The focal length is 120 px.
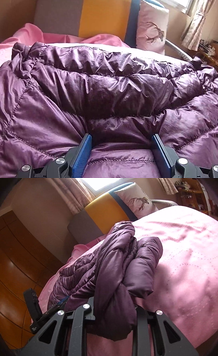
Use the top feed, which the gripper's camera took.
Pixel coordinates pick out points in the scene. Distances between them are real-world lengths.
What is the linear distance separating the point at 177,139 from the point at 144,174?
55mm

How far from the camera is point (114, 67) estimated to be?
16.0cm

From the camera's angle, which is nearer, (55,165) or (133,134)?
(55,165)

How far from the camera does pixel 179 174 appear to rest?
0.179ft

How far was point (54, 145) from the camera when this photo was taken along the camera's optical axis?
0.332 ft

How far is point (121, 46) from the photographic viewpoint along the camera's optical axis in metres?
0.870

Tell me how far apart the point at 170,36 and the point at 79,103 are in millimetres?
1681

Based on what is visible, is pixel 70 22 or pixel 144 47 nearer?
pixel 70 22

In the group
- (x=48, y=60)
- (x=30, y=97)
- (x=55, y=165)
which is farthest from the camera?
(x=48, y=60)

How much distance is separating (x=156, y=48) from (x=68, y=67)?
98.5 centimetres

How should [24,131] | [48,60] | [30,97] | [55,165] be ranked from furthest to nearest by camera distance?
[48,60]
[30,97]
[24,131]
[55,165]

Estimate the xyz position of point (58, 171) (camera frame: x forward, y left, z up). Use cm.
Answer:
(6.0, 3.3, -4.8)

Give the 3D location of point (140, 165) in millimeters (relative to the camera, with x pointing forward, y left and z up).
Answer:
(84, -24, -61)

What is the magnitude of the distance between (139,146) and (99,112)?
5.6 cm

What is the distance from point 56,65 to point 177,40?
1777mm

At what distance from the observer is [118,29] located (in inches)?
37.70

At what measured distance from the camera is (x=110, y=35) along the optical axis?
0.908 m

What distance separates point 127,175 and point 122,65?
0.420 ft

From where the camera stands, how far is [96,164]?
9.0 centimetres

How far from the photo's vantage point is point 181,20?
131.3cm

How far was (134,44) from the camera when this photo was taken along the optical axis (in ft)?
3.330

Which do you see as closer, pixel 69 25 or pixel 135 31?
pixel 69 25

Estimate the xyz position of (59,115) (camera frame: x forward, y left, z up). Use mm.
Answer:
(123, 52, -26)
